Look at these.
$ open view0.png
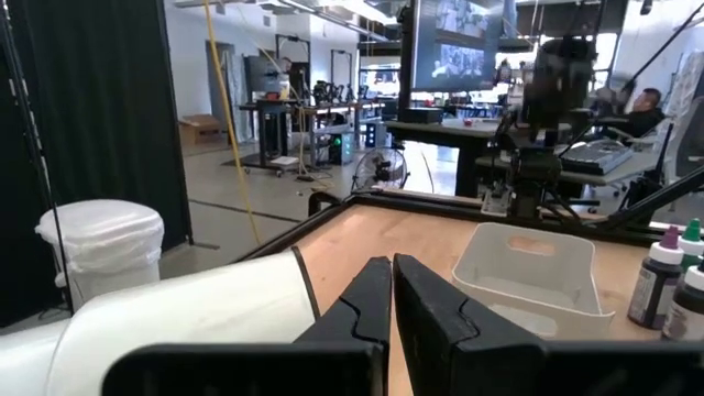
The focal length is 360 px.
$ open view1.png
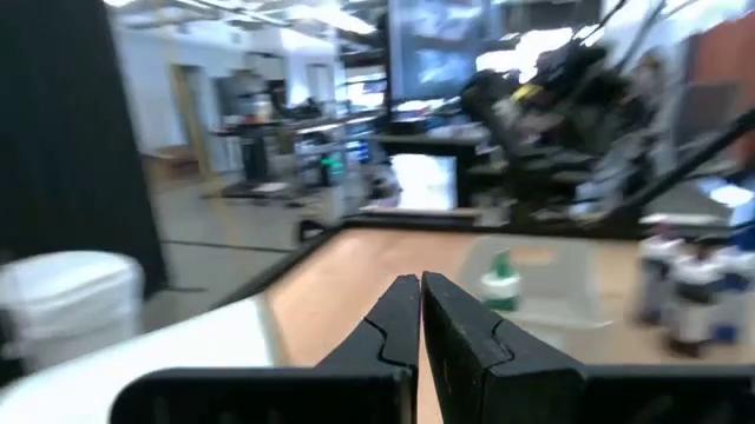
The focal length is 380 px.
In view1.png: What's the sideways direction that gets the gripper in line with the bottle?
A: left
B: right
B
